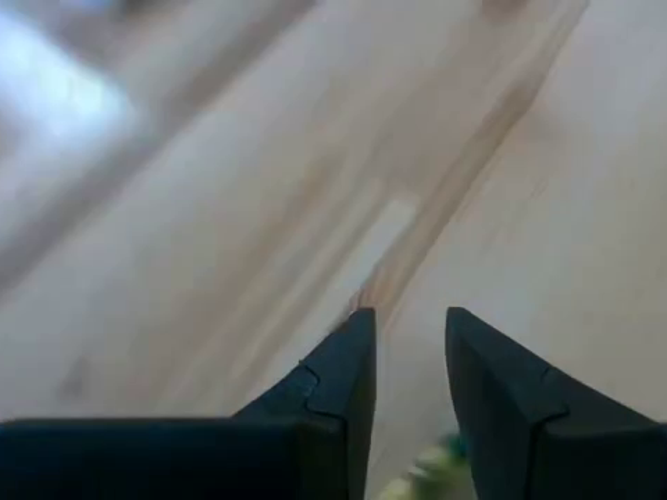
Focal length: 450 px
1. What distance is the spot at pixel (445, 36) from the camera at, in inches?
7
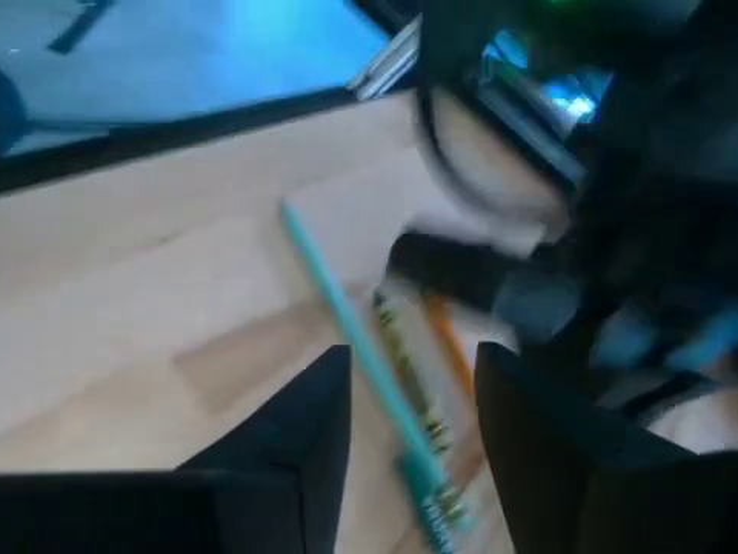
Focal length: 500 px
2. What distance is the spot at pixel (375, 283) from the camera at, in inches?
11
